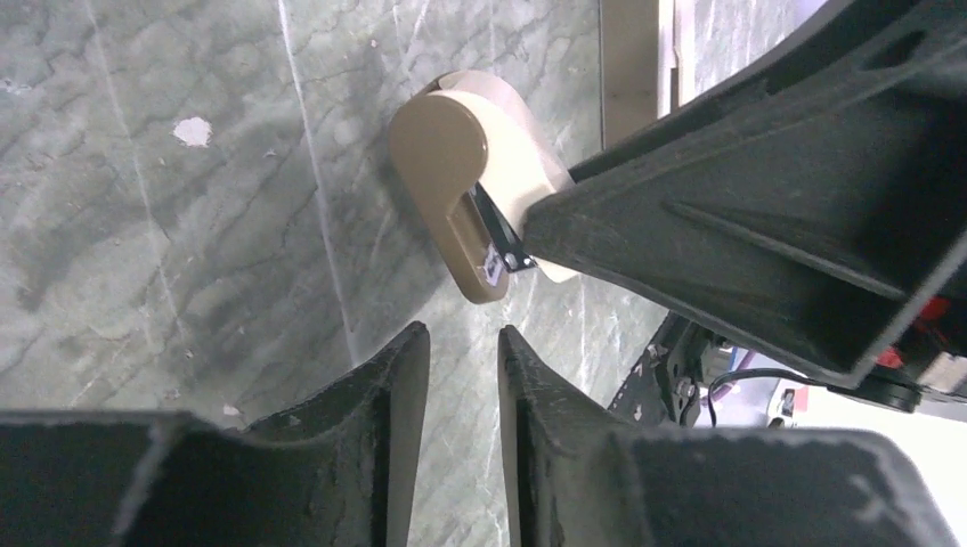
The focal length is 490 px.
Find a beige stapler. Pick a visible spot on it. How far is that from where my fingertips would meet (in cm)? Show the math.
Where the fingertips would meet: at (461, 334), depth ≈ 14.9 cm
Beige stapler: at (478, 164), depth ≈ 12.1 cm
Ahead = object depth - fingertip depth = 12.1 - 14.9 = -2.8 cm
Right of the fingertips ≈ 0.5 cm
Down from the fingertips ≈ -4.5 cm
Total distance = √(ahead² + right² + down²) = √((-2.8)² + 0.5² + (-4.5)²) = 5.3 cm
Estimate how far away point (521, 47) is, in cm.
18.1
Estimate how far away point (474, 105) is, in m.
0.116
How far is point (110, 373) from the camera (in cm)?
10.5
